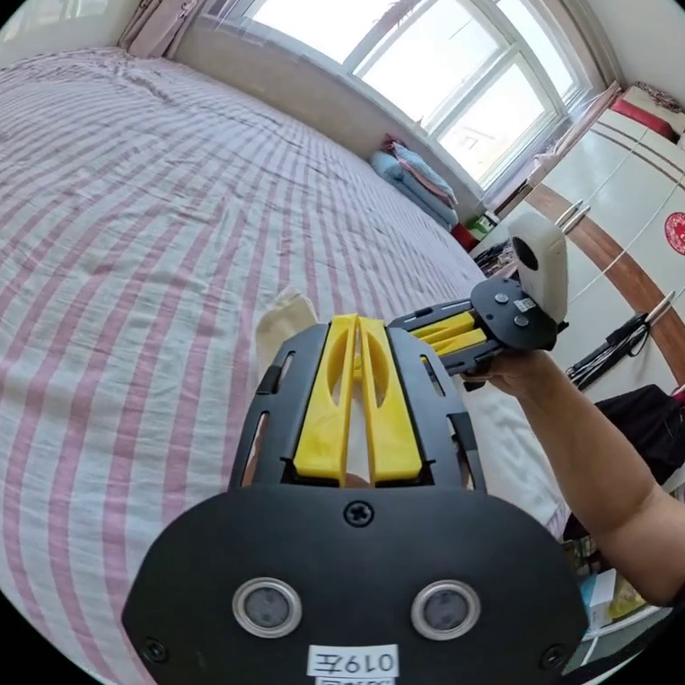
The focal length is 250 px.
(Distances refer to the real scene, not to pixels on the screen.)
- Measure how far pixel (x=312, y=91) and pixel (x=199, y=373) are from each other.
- about 121.8 in
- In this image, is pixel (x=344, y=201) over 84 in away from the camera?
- no
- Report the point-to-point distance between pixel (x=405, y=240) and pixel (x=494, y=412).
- about 36.2 in
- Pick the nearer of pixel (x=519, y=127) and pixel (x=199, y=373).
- pixel (x=199, y=373)
